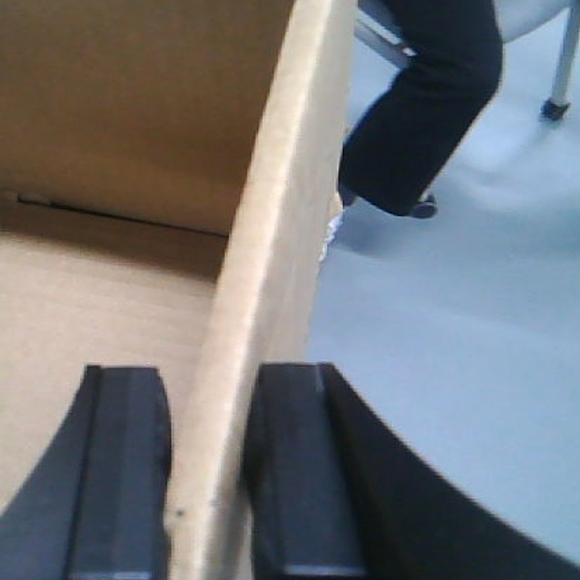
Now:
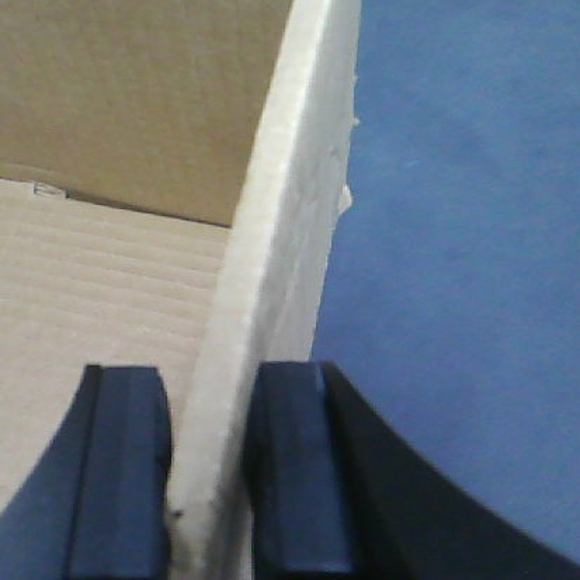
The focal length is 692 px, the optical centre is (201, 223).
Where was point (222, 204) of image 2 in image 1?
[215, 212]
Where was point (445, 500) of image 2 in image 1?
on the gripper
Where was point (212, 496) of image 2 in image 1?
moved
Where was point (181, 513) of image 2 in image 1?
moved
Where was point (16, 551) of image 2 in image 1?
on the gripper
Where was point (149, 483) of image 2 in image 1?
on the gripper
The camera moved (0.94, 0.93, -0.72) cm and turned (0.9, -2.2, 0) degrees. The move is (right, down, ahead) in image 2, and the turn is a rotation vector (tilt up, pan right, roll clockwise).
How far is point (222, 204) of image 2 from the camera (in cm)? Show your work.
In image 1: (215, 212)
Lens distortion: small
Corrected for the turn = (215, 212) rotated by (-0.9, 2.2, 0) degrees = (242, 223)
Disparity in x = 242 − 222 = 20 px
Pixels from centre = 242 − 201 = 41 px
Depth = (focal length × move right − pixels from centre × move ahead) ÷ disparity = (692 × 0.94 − 41 × (-0.72)) ÷ 20 = (650.48 − (-29.52)) ÷ 20 = 680 ÷ 20 = 34.0 cm
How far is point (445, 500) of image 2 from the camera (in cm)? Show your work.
In image 1: it moves with the camera, so can't triangulate
Estimated depth ≈ 7.2 cm
